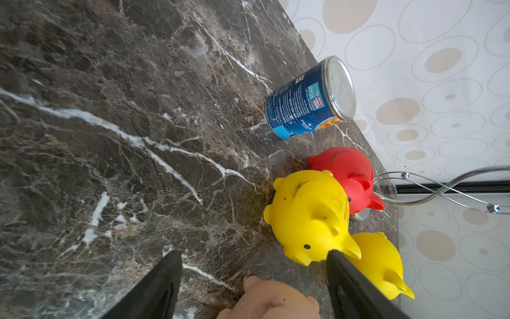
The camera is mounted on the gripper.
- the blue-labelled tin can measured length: 13.5 cm
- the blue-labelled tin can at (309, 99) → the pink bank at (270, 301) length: 22.5 cm
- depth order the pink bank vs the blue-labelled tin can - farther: the blue-labelled tin can
